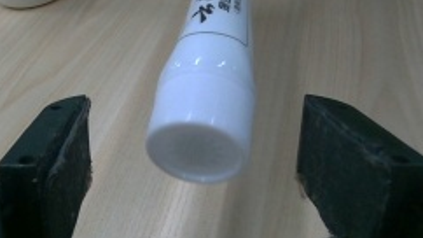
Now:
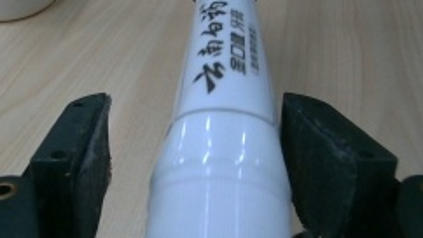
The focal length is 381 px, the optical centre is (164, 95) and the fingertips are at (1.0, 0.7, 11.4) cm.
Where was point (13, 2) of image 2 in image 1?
out of view
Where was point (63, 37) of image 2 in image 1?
[79, 23]
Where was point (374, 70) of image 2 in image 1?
[373, 52]
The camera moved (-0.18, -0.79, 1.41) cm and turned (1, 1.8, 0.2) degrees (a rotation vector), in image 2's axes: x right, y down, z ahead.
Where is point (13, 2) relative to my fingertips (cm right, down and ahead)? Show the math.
Same point in image 1: out of view, so can't triangulate
Estimated depth ~ 26.6 cm
Right of the camera = (x - centre x) * depth / focal length = (13 - 164) * 26.6 / 381 = -10.5 cm
Down from the camera = (y - centre y) * depth / focal length = (2 - 95) * 26.6 / 381 = -6.5 cm
From the fingertips = (right, down, depth) - fingertips = (-10.5, -6.5, 26.6) - (1.0, 0.7, 11.4) = (-11.5, -7.2, 15.2) cm
Is that point where the fingertips would close? no
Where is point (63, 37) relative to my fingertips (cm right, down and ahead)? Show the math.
Same point in image 1: (79, 23)
Lens distortion: small
Corrected for the turn = (79, 23) rotated by (-1, -1.8, -0.2) degrees = (66, 30)
Shift in y = 30 - 37 = -7 px, too small to triangulate
Estimated depth ~ 25.5 cm
Right of the camera = (x - centre x) * depth / focal length = (63 - 164) * 25.5 / 381 = -6.8 cm
Down from the camera = (y - centre y) * depth / focal length = (37 - 95) * 25.5 / 381 = -3.9 cm
From the fingertips = (right, down, depth) - fingertips = (-6.8, -3.9, 25.5) - (1.0, 0.7, 11.4) = (-7.8, -4.6, 14.1) cm
Is that point where the fingertips would close? no
